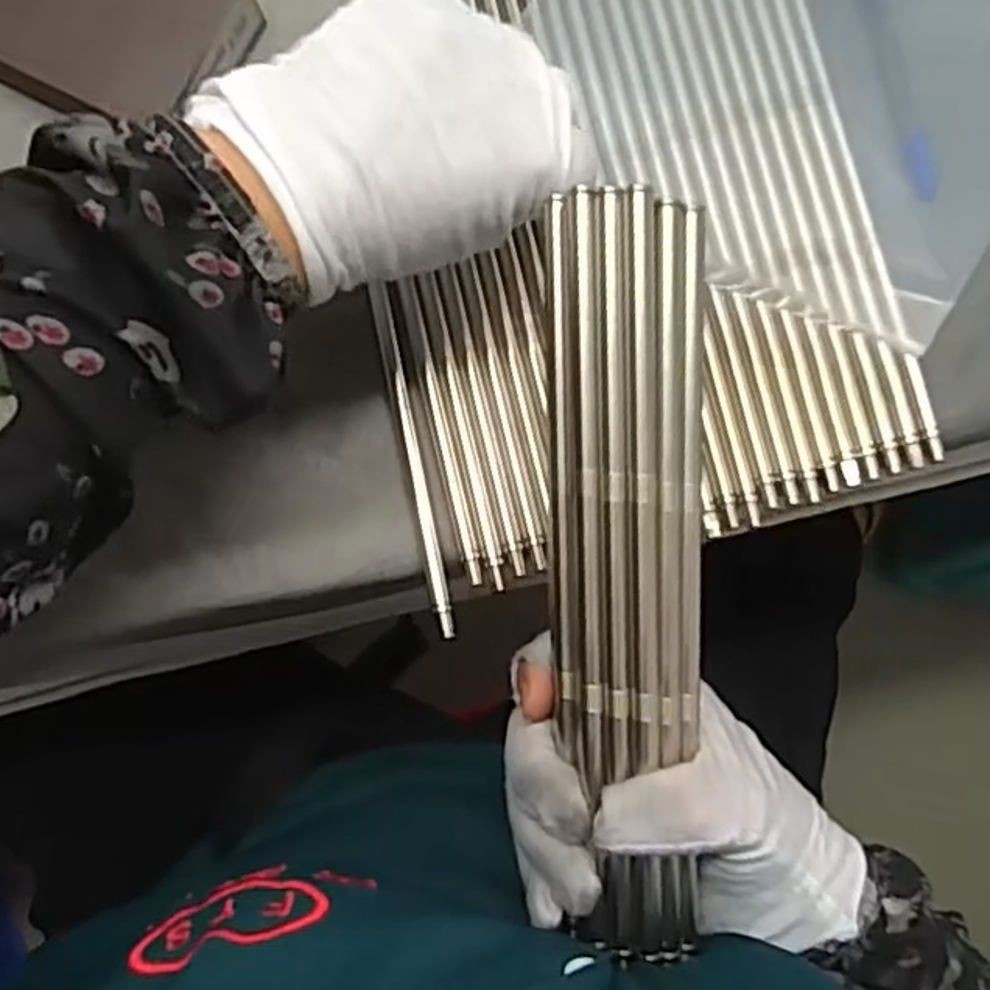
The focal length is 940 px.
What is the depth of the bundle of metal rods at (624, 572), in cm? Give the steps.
Opposite edges: (624, 190), (624, 954)
Real size ≈ 21.9 cm
Size in pixels = 954 - 190 = 764 px
Distance = focal length · real size / size in pixels = 940 · 21.9 / 764 = 26.9 cm
